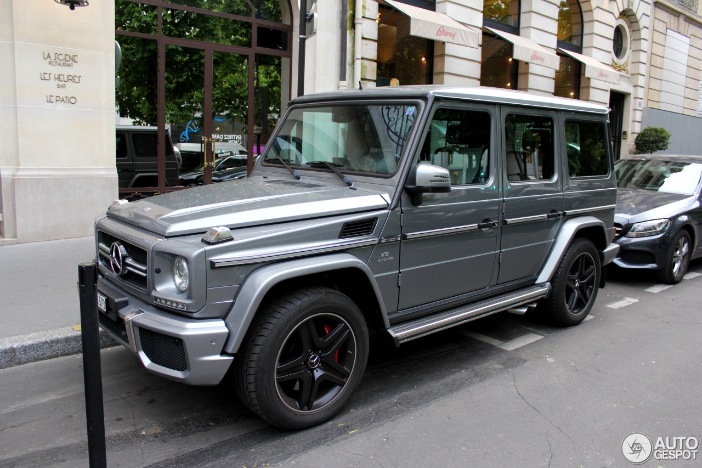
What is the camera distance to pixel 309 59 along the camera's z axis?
10992 millimetres

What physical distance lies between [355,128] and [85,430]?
2.67 m

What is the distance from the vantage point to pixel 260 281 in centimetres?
296

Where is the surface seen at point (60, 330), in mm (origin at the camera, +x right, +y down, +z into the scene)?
(-2399, 796, 4586)

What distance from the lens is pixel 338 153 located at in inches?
163

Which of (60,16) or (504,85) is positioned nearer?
(60,16)

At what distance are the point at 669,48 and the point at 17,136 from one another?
886 inches

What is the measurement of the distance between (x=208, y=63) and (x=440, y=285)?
748 centimetres

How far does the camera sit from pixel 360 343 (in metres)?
3.48

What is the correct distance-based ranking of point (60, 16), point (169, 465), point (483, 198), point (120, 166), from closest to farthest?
point (169, 465) < point (483, 198) < point (60, 16) < point (120, 166)

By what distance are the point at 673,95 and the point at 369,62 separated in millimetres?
16250

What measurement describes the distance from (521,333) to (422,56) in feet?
32.2

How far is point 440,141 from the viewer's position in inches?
157

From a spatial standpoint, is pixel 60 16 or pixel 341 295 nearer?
pixel 341 295

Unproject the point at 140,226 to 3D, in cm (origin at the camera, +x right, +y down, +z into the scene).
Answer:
(-127, -5, 336)

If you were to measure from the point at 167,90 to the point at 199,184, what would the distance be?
5.73 feet

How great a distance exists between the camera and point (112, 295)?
3393 mm

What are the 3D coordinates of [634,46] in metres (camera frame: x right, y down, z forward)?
(10.06, -6.66, 19.75)

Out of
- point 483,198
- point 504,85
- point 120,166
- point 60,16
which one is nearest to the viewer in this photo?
point 483,198

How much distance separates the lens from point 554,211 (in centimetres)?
492

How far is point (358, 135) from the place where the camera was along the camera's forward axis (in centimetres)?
406

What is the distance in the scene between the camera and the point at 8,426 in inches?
136

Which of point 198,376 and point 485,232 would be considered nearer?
point 198,376
